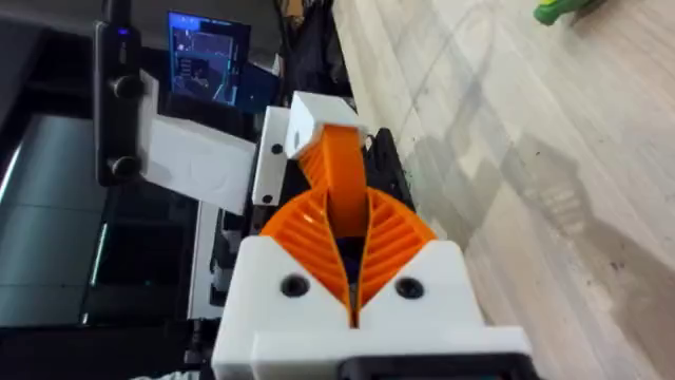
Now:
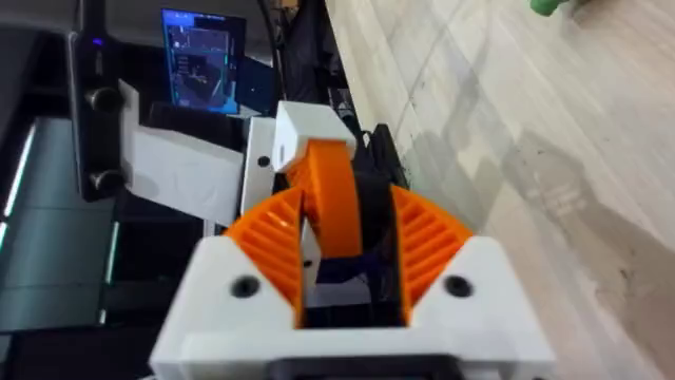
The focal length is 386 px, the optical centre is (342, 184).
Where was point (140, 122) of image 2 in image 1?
[158, 111]
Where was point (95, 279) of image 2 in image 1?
[80, 280]
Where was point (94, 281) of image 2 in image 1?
[78, 282]
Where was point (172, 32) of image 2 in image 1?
[177, 35]
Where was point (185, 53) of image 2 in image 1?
[188, 56]
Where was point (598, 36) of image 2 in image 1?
[595, 45]
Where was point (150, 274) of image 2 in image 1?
[137, 278]
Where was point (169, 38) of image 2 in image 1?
[173, 41]
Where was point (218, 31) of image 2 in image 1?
[223, 36]
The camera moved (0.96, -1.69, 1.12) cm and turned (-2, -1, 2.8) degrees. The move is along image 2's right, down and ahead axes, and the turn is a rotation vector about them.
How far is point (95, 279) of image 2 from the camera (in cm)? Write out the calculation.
Match in image 1: (80, 280)
Lens distortion: small
Corrected for the turn = (80, 280) rotated by (2, 1, -2.8) degrees = (96, 277)
Shift in y = 277 - 279 = -2 px, too small to triangulate
Estimated depth: about 347.6 cm
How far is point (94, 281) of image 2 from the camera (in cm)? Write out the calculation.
Match in image 1: (78, 282)
Lens distortion: small
Corrected for the turn = (78, 282) rotated by (2, 1, -2.8) degrees = (95, 279)
Shift in y = 279 - 281 = -2 px, too small to triangulate
Estimated depth: about 346.7 cm
